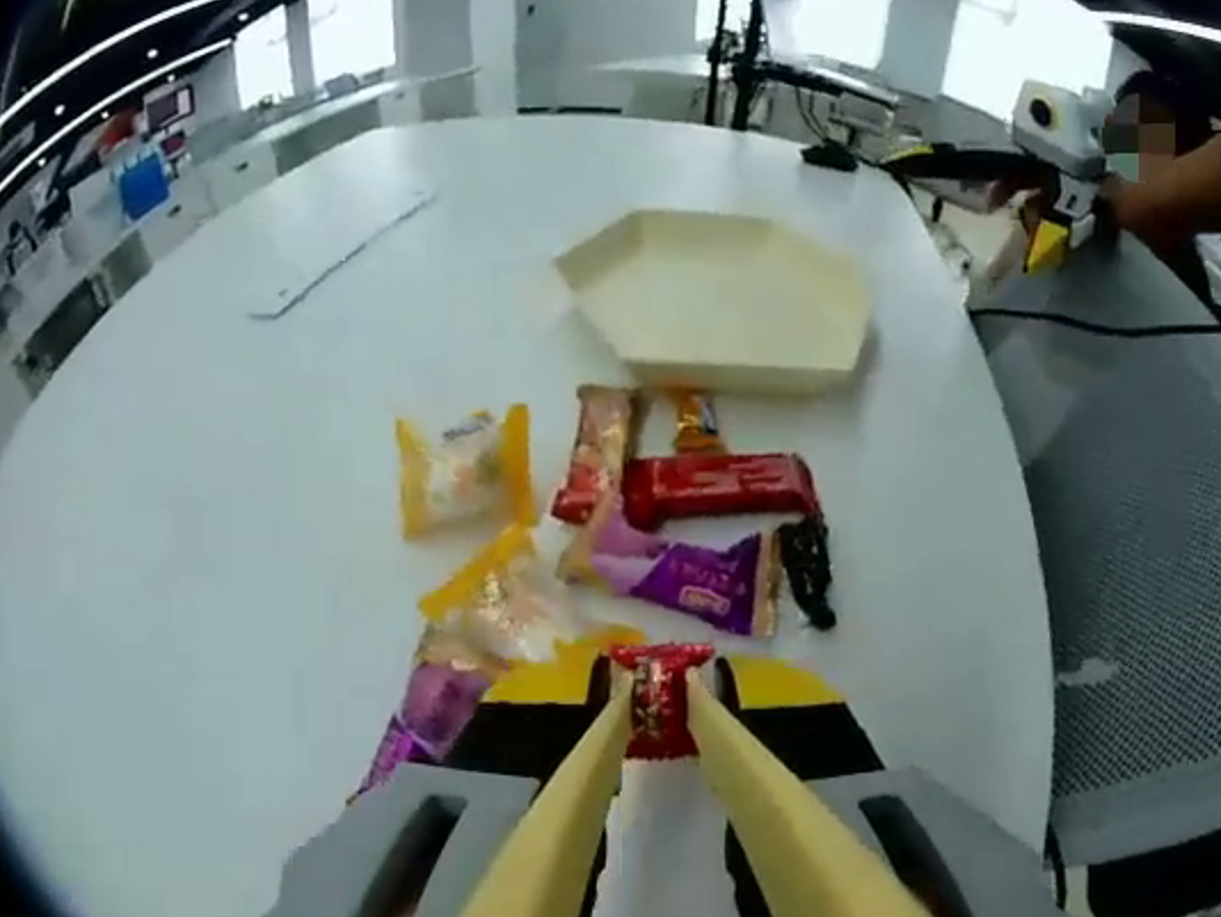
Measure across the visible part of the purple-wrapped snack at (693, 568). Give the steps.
Actual span ≈ 8.3 cm
Endpoints: (574, 539), (779, 590)
Span in the image = √((779 − 574)² + (590 − 539)²) = 211 px
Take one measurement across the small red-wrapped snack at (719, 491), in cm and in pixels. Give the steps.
Actual span ≈ 2.6 cm
Endpoints: (716, 455), (722, 512)
Span in the image = √((722 − 716)² + (512 − 455)²) = 57 px
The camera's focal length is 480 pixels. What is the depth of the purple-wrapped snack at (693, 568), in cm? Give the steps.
Depth = focal length × actual span ÷ span in the image = 480 × 8.3 ÷ 211 = 18.9 cm
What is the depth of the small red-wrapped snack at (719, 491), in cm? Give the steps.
Depth = focal length × actual span ÷ span in the image = 480 × 2.6 ÷ 57 = 21.9 cm
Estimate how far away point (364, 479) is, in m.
0.214
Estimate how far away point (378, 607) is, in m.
0.173
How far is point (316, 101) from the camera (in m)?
2.499
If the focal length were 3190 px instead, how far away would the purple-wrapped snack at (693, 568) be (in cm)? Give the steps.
Depth = focal length × actual span ÷ span in the image = 3190 × 8.3 ÷ 211 = 125.5 cm
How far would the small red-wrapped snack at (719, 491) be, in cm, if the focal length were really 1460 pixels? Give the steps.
Depth = focal length × actual span ÷ span in the image = 1460 × 2.6 ÷ 57 = 66.6 cm
